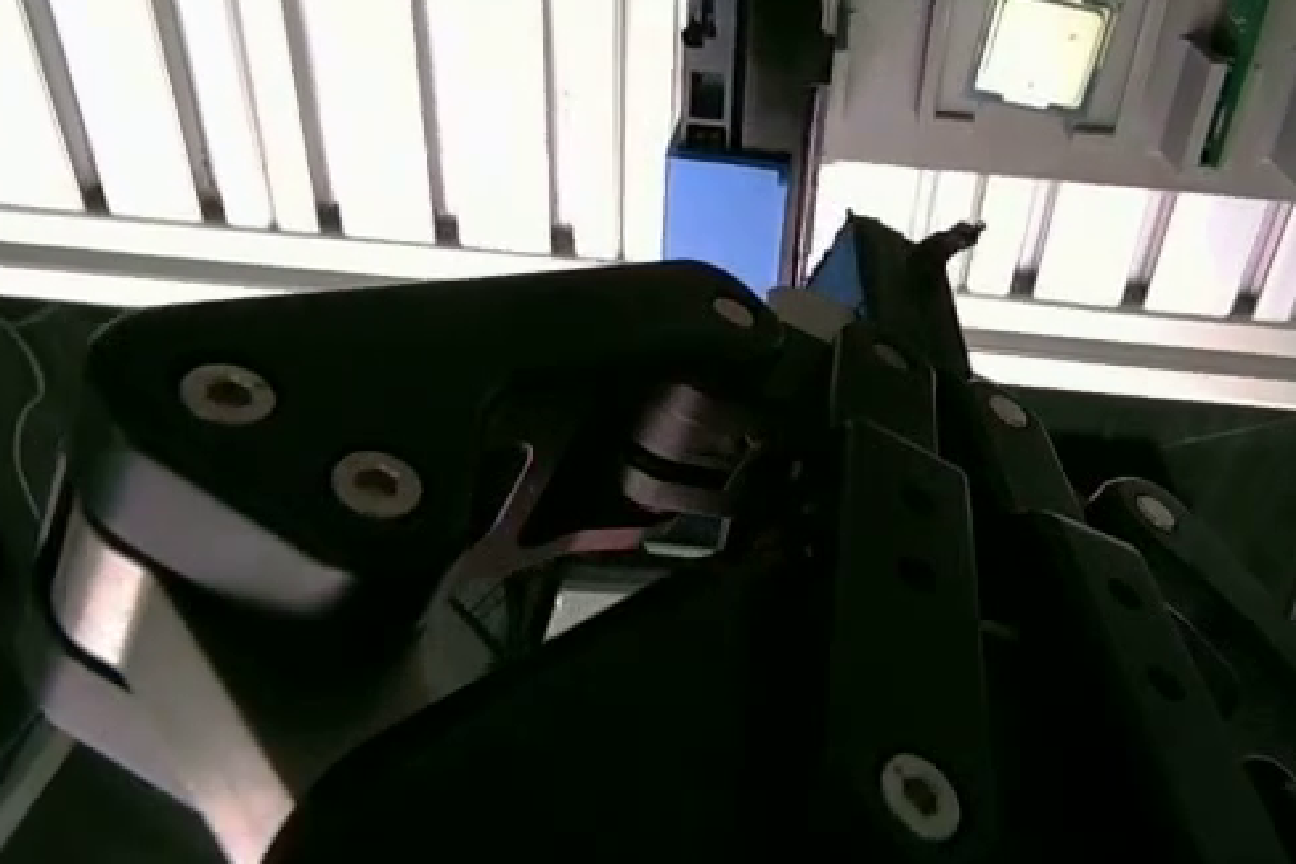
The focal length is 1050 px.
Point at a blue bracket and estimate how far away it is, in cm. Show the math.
Location: (732, 208)
Opposite edges: (665, 218), (784, 231)
Size in the image = sqrt((784 - 665)^2 + (231 - 218)^2) = 120 px
Actual size: about 2.0 cm
Depth = focal length * actual size / size in the image = 1050 * 2.0 / 120 = 17.5 cm
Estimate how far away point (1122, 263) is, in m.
0.357
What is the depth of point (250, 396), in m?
0.075
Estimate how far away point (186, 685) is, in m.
0.071
